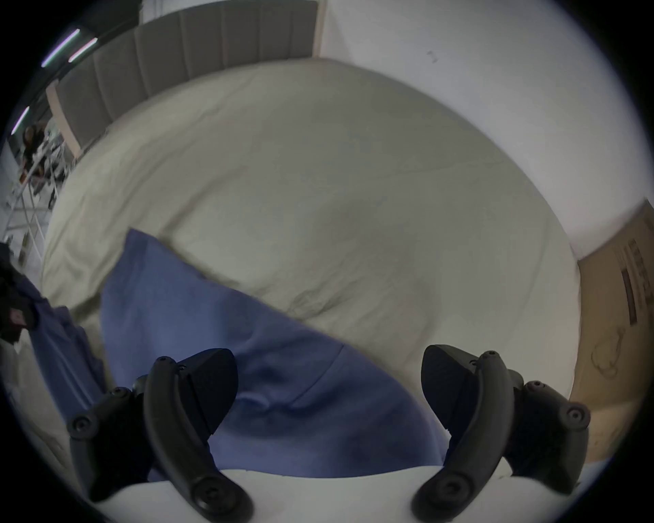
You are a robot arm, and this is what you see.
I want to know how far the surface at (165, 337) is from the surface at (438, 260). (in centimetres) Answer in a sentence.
In the real scene, the surface at (165, 337) and the surface at (438, 260) are separated by 22.4 cm, point to point.

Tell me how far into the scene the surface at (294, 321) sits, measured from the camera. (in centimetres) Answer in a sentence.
From the viewpoint of this photo, the surface at (294, 321) is 11.6 cm away.

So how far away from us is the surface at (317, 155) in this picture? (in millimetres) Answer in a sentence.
Relative to the camera, the surface at (317, 155) sits at a depth of 192 mm.

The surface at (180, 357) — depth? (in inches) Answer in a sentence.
Looking through the camera, the surface at (180, 357) is about 3.6 in away.

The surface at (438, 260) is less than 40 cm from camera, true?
yep

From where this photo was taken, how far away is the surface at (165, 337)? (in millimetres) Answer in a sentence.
From the lens, the surface at (165, 337) is about 94 mm away.

